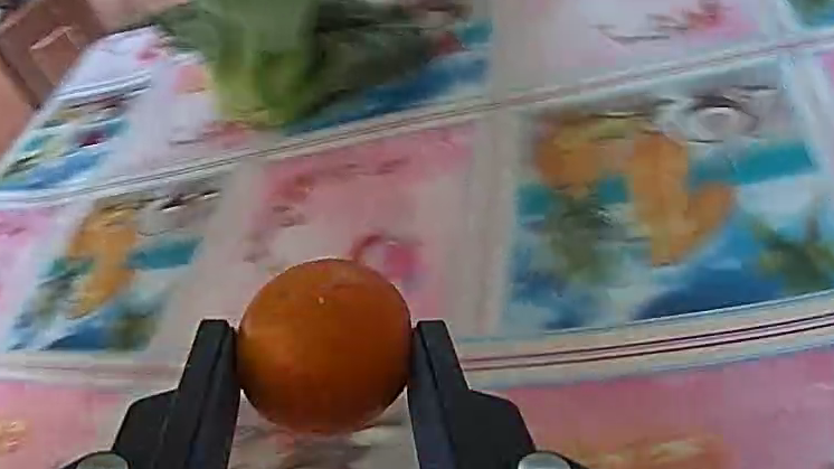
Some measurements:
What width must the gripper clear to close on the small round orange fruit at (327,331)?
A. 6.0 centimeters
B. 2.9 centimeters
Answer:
B
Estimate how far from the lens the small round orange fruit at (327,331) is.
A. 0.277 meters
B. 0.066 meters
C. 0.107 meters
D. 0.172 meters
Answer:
C
